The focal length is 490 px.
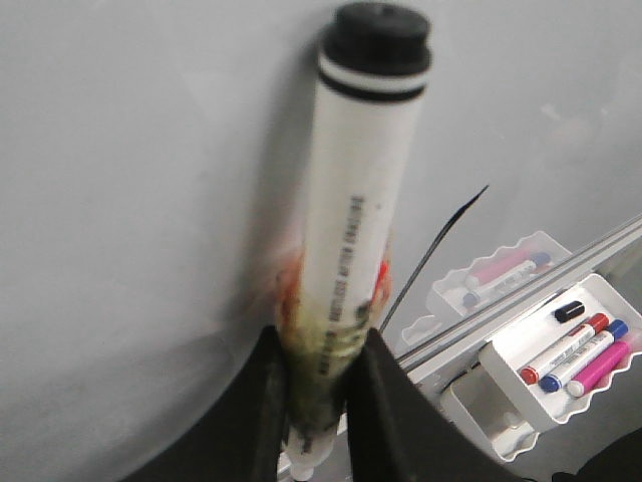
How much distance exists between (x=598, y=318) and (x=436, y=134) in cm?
50.6

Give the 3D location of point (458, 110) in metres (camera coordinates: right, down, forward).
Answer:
(0.032, -0.026, 0.116)

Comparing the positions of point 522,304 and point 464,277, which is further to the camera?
point 522,304

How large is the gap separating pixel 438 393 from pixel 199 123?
49.5 centimetres

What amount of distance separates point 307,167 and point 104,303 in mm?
44

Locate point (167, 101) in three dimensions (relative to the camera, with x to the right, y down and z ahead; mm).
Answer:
(-21, -16, 67)

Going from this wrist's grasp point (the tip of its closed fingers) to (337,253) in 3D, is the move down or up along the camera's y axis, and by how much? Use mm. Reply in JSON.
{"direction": "up", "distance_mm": 27}

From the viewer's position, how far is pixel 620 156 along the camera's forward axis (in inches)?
9.52

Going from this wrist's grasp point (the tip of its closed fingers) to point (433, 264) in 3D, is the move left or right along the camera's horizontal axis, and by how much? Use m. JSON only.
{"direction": "right", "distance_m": 0.043}

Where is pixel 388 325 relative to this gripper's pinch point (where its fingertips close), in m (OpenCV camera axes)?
(0.029, 0.011, 0.092)

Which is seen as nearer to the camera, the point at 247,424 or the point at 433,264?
the point at 247,424

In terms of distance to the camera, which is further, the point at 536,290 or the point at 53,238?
the point at 536,290

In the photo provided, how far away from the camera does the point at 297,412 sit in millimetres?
110

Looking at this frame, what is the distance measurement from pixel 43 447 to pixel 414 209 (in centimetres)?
10.7

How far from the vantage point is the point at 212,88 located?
0.071m

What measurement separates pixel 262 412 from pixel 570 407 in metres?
0.453

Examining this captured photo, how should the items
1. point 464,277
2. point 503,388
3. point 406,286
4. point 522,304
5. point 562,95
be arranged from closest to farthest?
1. point 562,95
2. point 406,286
3. point 464,277
4. point 522,304
5. point 503,388

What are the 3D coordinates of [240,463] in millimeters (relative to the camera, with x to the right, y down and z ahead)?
(-10, 31, 64)

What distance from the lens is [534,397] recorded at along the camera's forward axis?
433mm

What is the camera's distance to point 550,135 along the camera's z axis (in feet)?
0.533

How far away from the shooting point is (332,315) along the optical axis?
93 millimetres

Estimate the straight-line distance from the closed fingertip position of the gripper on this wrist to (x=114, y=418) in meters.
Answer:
0.050

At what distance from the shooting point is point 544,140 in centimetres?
16.3

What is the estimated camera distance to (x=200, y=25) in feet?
0.205

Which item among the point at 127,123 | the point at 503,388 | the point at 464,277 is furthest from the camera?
the point at 503,388

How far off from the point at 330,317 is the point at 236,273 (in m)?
0.024

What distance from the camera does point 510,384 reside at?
0.447 metres
